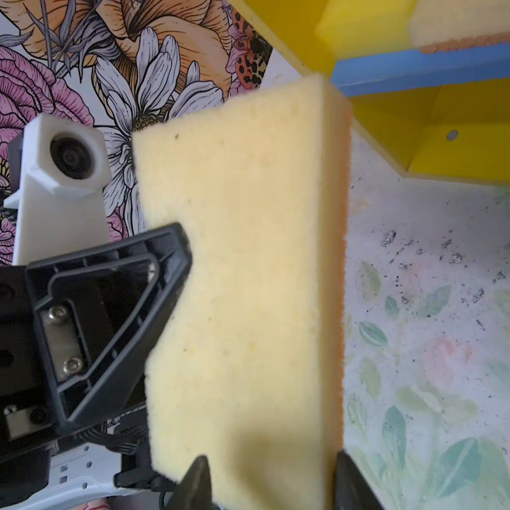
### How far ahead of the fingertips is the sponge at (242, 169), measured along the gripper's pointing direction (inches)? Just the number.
1.1

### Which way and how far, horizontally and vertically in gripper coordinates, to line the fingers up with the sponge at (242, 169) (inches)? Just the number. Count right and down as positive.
-0.2, -2.9

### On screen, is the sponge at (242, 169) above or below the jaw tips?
above

